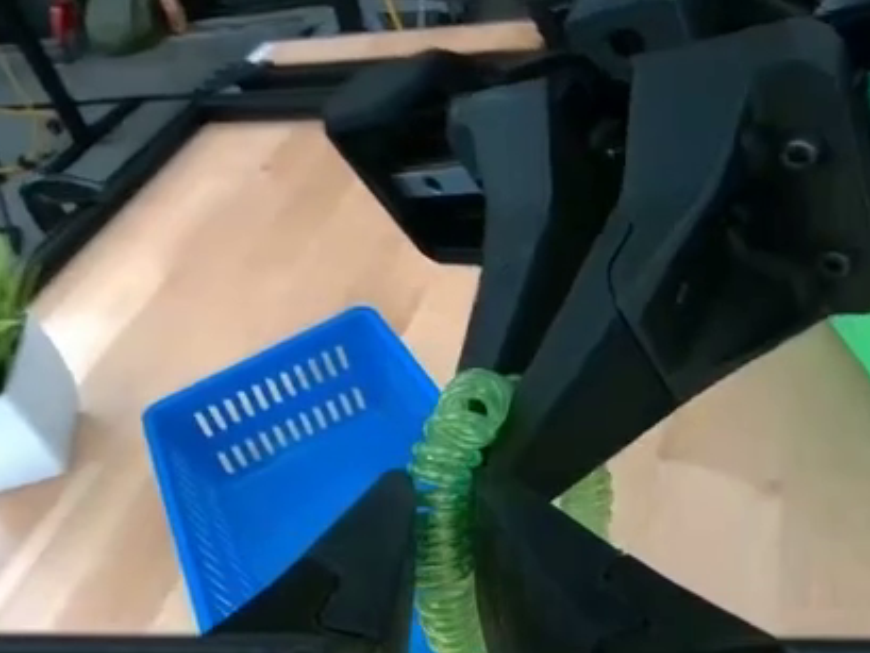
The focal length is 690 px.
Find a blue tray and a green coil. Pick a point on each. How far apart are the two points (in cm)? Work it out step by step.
Blue tray: pixel (277, 434), depth ≈ 34.3 cm
Green coil: pixel (466, 420), depth ≈ 11.5 cm
Difference in the image plane ≈ 6.7 cm
Depth difference = 34.3 - 11.5 = 22.8 cm
Total distance = √(difference in the image plane² + depth difference²) = √(6.7² + 22.8²) = 23.8 cm
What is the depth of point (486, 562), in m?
0.102
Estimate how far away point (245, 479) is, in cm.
34.4
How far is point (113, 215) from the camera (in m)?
0.594
